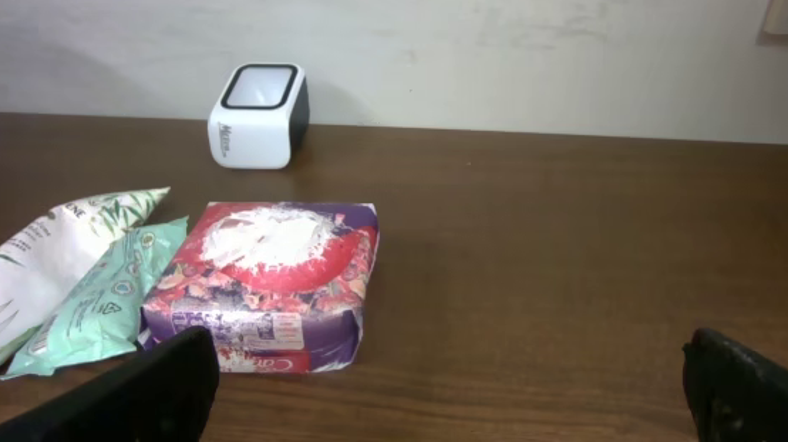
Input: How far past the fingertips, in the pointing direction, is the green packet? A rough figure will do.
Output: ~5 inches
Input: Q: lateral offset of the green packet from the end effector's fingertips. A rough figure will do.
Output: left: 8 inches
